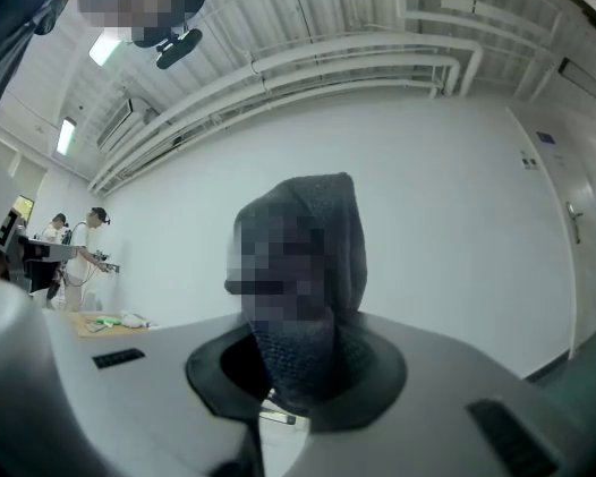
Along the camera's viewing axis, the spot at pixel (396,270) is 30.1in out.
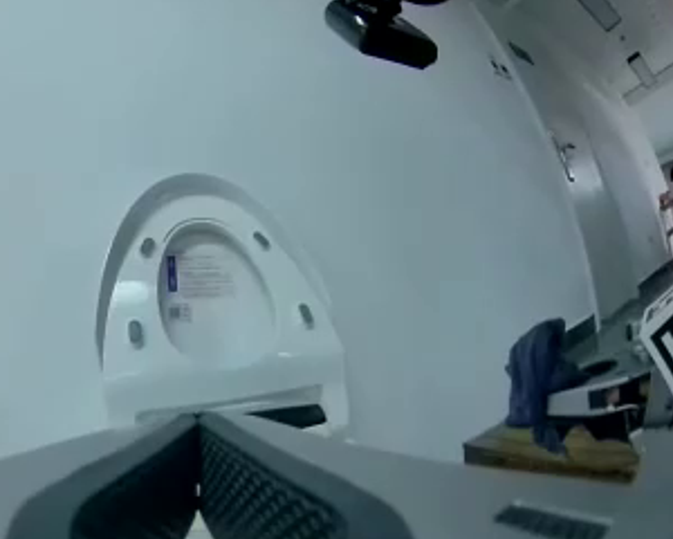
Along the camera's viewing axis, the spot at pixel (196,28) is 32.1in out.
